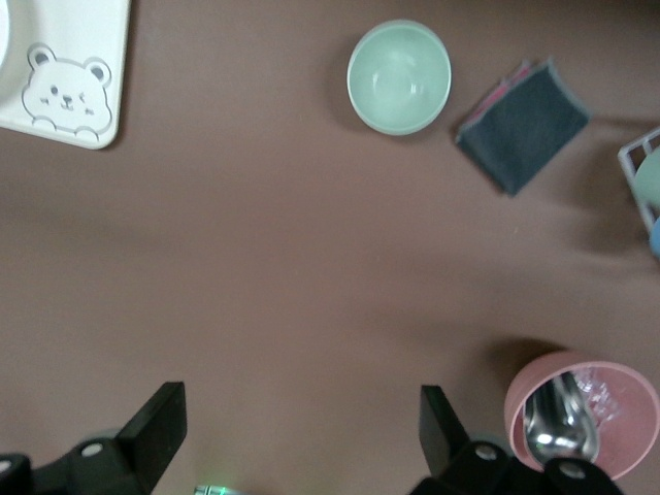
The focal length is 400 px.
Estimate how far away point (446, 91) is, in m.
0.46
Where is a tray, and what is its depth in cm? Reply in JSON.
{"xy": [63, 67], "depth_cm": 50.0}
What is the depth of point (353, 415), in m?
0.62
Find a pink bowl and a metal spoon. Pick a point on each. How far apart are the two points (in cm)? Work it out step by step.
Pink bowl: pixel (629, 435), depth: about 55.2 cm
Metal spoon: pixel (560, 425), depth: about 54.8 cm
Gap in the image plane: about 10.0 cm
Depth gap = 55.2 - 54.8 = 0.4 cm
Total distance = sqrt(gap in the image plane^2 + depth gap^2) = sqrt(10.0^2 + 0.4^2) = 10.0 cm
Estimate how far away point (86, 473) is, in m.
0.10
